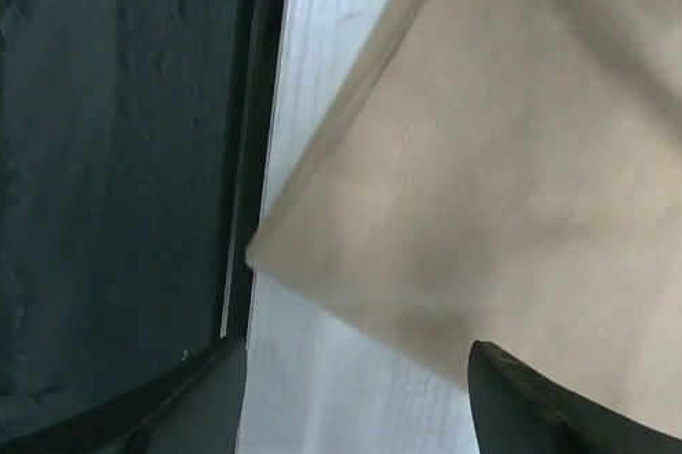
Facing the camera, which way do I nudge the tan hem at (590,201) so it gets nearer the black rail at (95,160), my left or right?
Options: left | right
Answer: right
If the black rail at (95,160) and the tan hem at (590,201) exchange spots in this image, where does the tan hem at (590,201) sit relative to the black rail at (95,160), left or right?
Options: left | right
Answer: left
